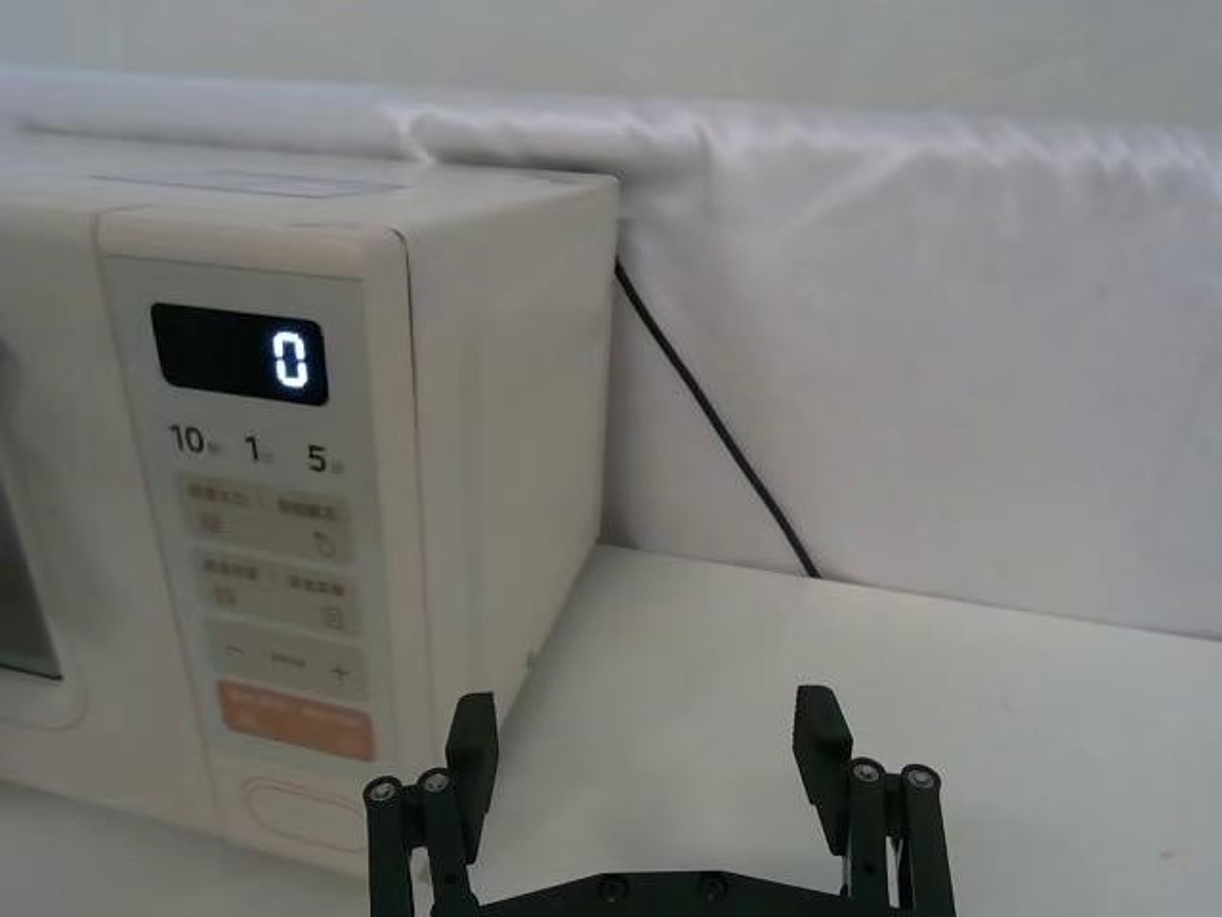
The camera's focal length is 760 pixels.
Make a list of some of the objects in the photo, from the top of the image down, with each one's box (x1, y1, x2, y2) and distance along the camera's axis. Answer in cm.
- white satin cloth: [0, 73, 1222, 636]; 43.9 cm
- white microwave oven: [0, 138, 617, 873]; 21.3 cm

